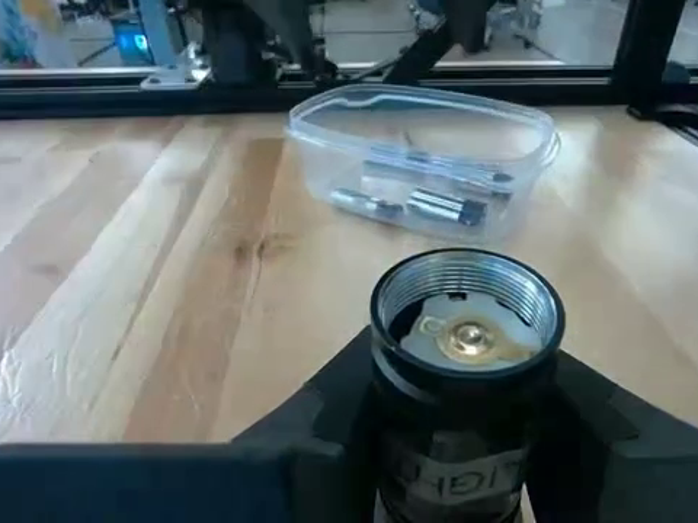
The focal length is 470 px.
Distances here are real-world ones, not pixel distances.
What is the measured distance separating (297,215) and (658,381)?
7.72 inches

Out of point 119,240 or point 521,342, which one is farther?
point 119,240

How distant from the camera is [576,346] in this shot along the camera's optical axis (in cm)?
18.4

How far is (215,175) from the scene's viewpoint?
31.9cm

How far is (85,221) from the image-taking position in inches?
10.91

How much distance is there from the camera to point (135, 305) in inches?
8.50

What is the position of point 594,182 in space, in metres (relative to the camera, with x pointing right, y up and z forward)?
(0.161, 0.052, 0.294)

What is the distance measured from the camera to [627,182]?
11.52 inches

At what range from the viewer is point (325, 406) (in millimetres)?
68

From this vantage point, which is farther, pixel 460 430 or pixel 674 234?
pixel 674 234

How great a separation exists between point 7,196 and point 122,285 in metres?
0.134

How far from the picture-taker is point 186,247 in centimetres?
25.2

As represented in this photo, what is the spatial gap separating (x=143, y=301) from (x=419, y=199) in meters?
0.145

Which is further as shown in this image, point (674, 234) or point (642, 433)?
point (674, 234)

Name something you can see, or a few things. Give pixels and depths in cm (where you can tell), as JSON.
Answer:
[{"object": "brass-coloured contact", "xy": [468, 339], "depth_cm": 7.6}, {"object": "clear tub", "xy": [420, 160]}]

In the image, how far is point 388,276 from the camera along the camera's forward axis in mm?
83

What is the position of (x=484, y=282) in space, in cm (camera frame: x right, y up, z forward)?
(2.5, -0.4, 8.4)

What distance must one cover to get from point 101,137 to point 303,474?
39.6 cm
